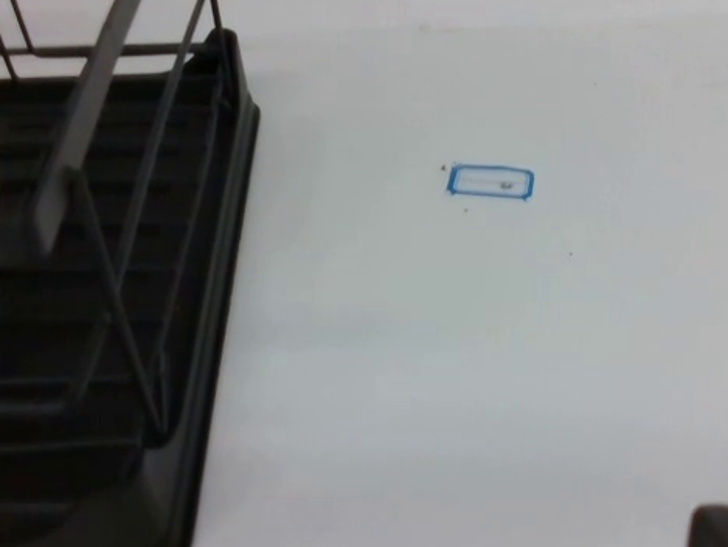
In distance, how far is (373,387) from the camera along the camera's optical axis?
12.98 inches

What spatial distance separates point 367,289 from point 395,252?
0.084 feet

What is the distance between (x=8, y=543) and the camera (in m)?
0.256

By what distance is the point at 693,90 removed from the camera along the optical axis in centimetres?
47.2

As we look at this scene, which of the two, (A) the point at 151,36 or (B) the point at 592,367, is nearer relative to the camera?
(B) the point at 592,367

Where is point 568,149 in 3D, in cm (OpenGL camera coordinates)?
(9.5, 5.7, -43.9)

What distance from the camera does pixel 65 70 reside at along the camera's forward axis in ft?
1.669

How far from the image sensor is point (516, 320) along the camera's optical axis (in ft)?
1.158

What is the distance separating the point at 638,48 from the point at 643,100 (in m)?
0.052

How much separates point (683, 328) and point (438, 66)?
8.54 inches

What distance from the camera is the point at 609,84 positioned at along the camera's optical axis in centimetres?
48.0

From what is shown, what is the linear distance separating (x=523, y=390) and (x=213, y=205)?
0.150 m

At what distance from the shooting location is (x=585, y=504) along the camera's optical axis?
0.944 ft

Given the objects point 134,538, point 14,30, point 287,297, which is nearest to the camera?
point 134,538

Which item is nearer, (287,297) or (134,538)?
(134,538)

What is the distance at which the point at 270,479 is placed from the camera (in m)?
0.301

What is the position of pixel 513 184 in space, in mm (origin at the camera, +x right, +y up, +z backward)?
(66, 40, -420)

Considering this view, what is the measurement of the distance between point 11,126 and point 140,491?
0.257m

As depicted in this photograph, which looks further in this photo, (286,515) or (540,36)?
(540,36)

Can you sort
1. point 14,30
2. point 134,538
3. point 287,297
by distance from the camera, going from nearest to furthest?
1. point 134,538
2. point 287,297
3. point 14,30

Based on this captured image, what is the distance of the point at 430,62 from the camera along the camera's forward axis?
1.654 feet

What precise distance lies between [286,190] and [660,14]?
24.5cm

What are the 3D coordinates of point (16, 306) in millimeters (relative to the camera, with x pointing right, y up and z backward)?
(-123, -12, -337)
